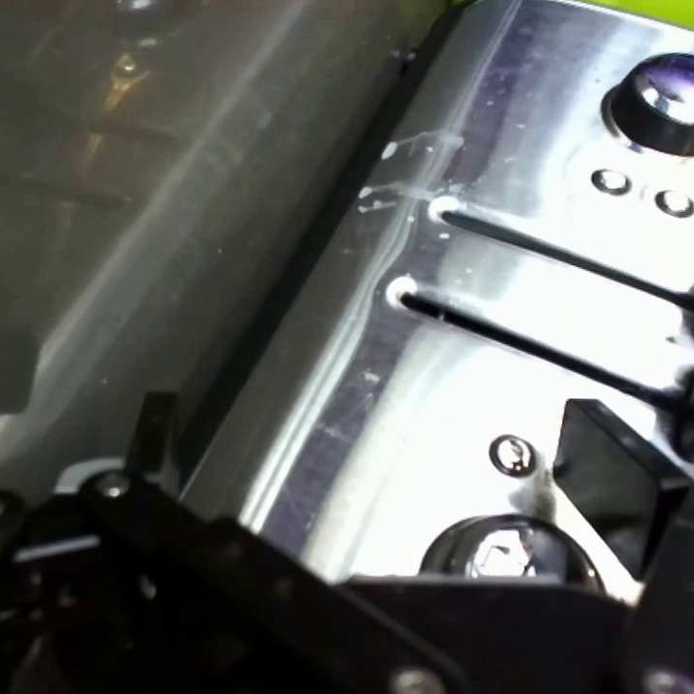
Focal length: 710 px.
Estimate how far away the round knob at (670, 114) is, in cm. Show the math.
Actual size ≈ 3.5 cm
Edge pixels: (659, 150), (691, 54)
Apparent size = √((691 − 659)² + (150 − 54)²) = 101 px
Depth = focal length × actual size ÷ apparent size = 710 × 3.5 ÷ 101 = 24.6 cm
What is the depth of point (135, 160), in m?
0.153
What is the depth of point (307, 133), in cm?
23.5
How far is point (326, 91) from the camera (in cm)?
23.6
